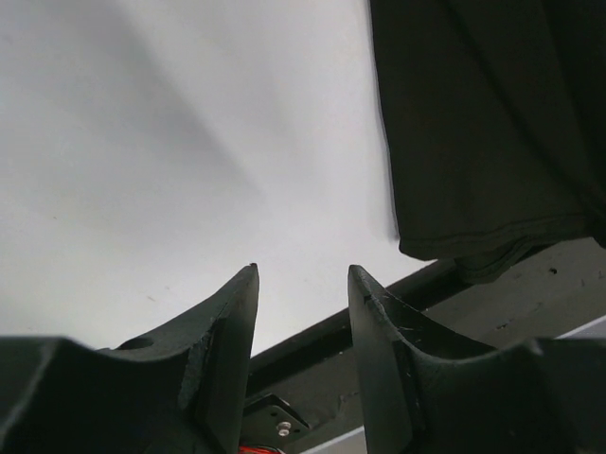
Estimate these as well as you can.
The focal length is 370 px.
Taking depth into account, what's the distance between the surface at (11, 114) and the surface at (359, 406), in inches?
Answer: Approx. 13.9in.
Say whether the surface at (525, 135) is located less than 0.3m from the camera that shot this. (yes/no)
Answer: Yes.
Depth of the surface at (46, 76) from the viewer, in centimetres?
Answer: Approx. 17.3cm.
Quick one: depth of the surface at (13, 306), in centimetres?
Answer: Approx. 24.3cm.
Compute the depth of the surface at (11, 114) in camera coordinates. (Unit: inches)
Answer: Approx. 7.1in.
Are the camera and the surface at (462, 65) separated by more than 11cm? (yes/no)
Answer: Yes.
